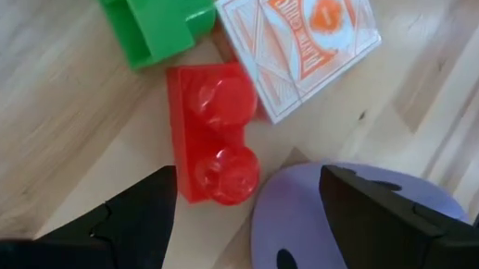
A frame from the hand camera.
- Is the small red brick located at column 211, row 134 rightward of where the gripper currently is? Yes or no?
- No
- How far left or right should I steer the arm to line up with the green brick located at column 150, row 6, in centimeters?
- 3.7 centimeters to the left
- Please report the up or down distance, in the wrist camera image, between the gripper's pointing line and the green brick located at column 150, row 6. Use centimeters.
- 5.8 centimeters up
